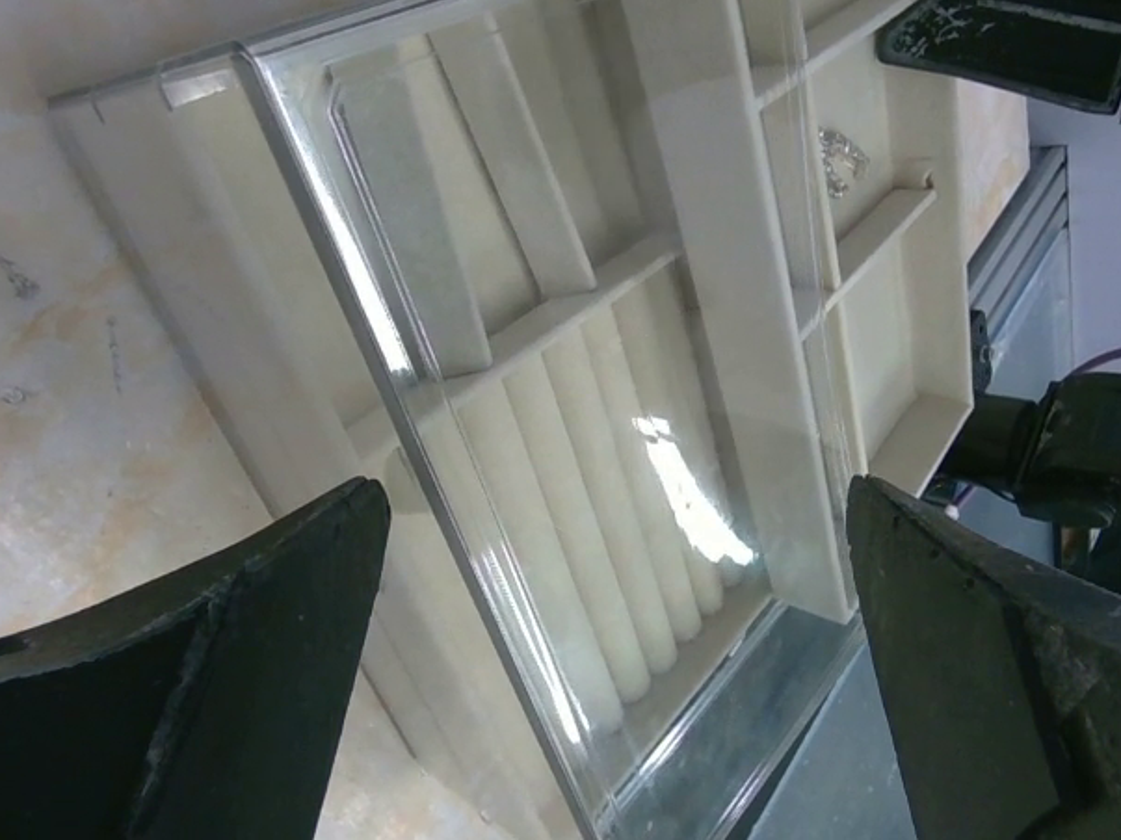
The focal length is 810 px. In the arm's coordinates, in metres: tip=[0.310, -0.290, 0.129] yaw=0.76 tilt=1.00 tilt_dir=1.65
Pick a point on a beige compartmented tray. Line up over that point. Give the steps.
Beige compartmented tray: pixel (515, 153)
Spot straight below the gripper: (331, 414)
Offset right in the image ≈ 0.045 m
Offset up in the image ≈ 0.075 m
Image right, in the arm's axes = (cos(yaw), sin(yaw)) = (cos(0.76), sin(0.76)) = (0.725, 0.689)
Image up, in the arm's axes = (-sin(yaw), cos(yaw)) = (-0.689, 0.725)
Move = offset right × image right + offset up × image up = 0.045 × (0.725, 0.689) + 0.075 × (-0.689, 0.725) = (-0.019, 0.085) m
New position = tip + move = (0.310, -0.290) + (-0.019, 0.085) = (0.291, -0.205) m
Distance to move = √((-0.019)² + 0.085²) = 0.087 m
Already lined up (within 0.02 m)? 0.087 ≥ 0.02, so no
